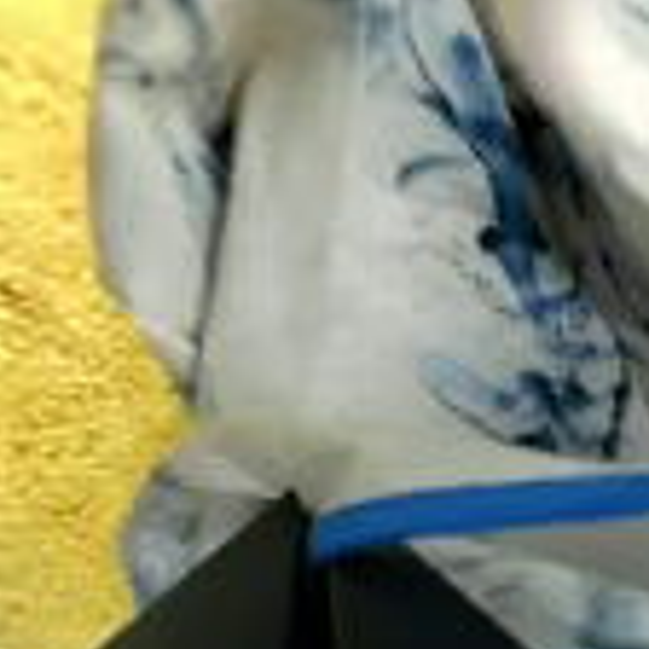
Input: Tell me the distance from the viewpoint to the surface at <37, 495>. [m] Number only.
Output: 0.241
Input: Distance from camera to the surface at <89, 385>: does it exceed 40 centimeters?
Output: no
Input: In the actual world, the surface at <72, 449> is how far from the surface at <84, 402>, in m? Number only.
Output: 0.008
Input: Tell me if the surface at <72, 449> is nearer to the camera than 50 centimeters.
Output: yes
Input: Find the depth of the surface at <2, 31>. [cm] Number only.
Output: 22.5
